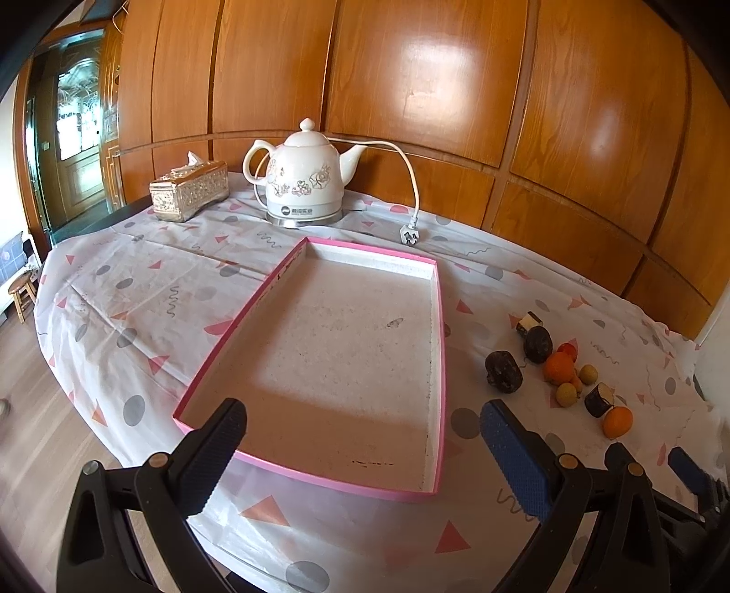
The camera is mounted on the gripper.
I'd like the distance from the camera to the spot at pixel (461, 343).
29.4 cm

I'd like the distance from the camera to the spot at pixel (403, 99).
40.9 cm

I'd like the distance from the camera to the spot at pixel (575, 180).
36.6 cm

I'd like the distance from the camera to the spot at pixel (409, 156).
47.9 cm

